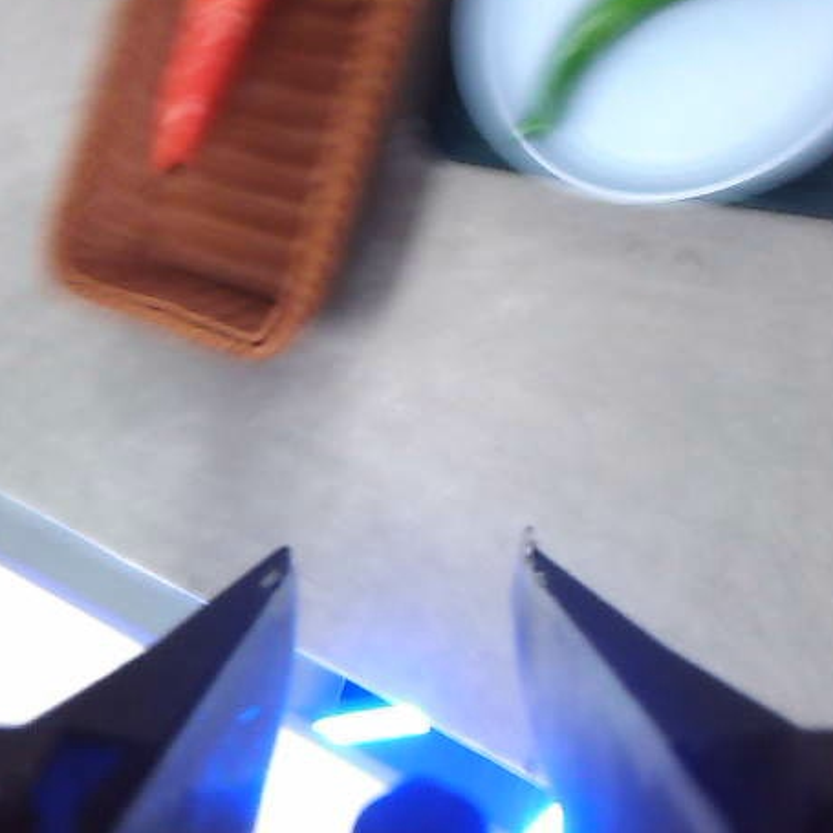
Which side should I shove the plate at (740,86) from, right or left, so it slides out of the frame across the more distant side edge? Right
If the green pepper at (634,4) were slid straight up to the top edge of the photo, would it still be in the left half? No
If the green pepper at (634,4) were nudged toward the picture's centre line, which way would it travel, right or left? Left
